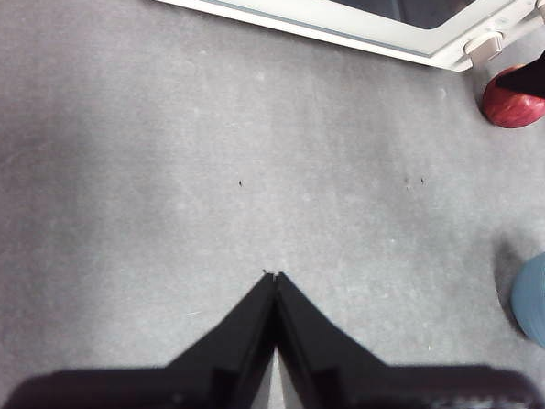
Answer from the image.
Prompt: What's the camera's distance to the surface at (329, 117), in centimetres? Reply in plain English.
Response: That's 41 centimetres.

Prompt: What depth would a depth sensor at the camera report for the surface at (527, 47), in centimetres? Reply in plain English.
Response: About 65 centimetres.

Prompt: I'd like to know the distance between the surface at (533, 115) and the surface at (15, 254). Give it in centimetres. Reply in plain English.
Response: Approximately 56 centimetres.

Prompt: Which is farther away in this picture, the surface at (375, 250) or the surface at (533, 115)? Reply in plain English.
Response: The surface at (533, 115) is the more distant one.

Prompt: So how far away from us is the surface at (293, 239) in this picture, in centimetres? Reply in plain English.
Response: I'd say 35 centimetres.

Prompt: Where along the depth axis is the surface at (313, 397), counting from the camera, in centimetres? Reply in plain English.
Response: Around 7 centimetres.

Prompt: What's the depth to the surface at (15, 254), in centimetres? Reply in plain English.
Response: Looks like 25 centimetres.

